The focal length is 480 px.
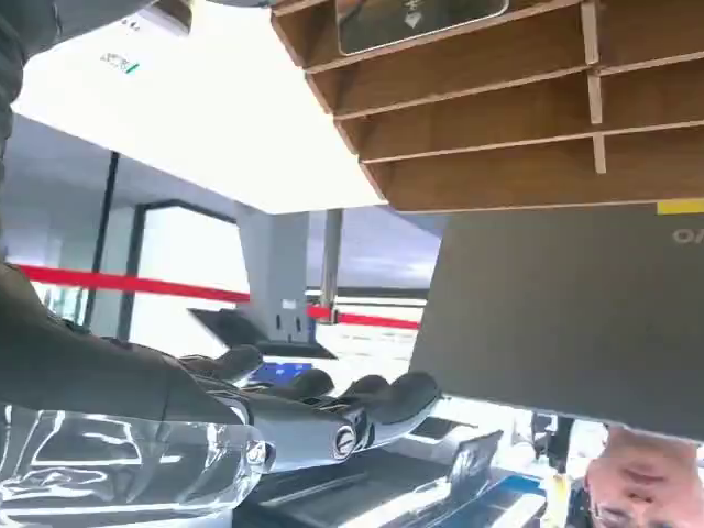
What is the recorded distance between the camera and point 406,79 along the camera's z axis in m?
0.188

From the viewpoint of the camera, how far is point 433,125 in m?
0.210

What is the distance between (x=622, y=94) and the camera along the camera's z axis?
0.171m

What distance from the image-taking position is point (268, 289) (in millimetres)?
1595

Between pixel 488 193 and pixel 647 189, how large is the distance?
0.195 ft

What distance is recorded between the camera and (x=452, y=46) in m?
0.181

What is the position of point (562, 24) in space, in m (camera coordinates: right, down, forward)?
(0.069, -0.079, 0.162)

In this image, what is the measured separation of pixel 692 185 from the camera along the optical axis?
176 mm

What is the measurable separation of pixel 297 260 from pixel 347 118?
1525 mm

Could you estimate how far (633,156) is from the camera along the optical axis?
18.9cm

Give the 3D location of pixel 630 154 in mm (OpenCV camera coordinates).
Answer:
(107, -42, 189)

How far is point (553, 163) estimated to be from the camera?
20.5cm

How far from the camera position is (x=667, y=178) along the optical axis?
0.181 m

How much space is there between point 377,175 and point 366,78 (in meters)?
0.053

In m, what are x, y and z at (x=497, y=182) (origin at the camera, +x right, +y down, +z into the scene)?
(0.064, -0.037, 0.217)

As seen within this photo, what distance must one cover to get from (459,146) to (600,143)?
5.1cm

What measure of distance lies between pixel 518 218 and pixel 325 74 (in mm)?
193

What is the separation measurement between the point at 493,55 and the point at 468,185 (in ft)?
0.213
